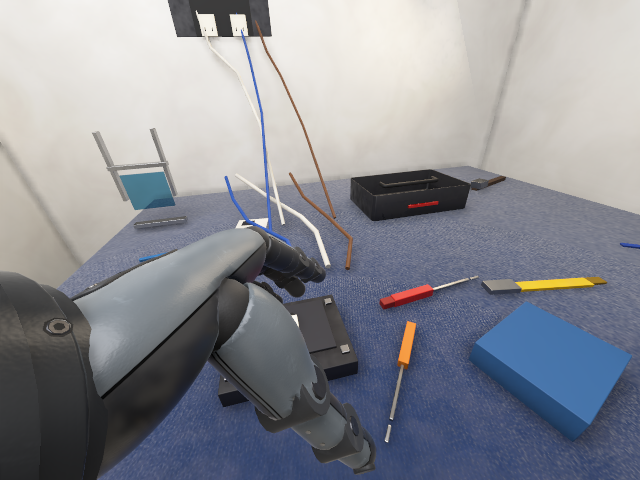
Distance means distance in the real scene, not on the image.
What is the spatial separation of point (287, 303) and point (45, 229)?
1.86 meters

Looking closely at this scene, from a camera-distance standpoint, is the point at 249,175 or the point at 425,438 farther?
the point at 249,175

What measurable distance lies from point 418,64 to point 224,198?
155.0 cm

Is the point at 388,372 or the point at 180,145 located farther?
the point at 180,145

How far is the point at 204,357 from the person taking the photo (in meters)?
0.07

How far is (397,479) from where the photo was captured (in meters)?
0.38

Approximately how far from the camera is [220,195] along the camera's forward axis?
5.386 ft

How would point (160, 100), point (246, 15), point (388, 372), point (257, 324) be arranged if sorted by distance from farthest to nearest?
point (160, 100) → point (246, 15) → point (388, 372) → point (257, 324)

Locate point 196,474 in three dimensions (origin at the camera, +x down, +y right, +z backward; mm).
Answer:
(379, -200, -395)

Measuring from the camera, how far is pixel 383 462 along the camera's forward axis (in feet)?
1.30

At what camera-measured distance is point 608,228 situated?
1.02 meters

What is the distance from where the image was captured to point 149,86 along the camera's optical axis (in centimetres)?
136.8

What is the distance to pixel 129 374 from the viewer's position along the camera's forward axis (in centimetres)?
4.9

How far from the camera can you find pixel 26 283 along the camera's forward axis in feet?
0.15

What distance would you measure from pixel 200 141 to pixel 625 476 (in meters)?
1.96

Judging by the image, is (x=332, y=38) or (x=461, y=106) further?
(x=461, y=106)

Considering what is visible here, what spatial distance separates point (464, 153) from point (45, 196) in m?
2.95

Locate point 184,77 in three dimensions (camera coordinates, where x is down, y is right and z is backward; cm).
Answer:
(-91.9, -76.7, -138.3)

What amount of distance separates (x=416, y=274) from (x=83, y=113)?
75.24 inches

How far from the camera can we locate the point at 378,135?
177.6 centimetres

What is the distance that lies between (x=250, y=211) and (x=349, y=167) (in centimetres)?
86.4

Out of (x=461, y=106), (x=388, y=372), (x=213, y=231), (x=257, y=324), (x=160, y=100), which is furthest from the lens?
(x=461, y=106)

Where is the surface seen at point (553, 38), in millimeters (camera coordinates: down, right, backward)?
(-1207, 1399, -1464)
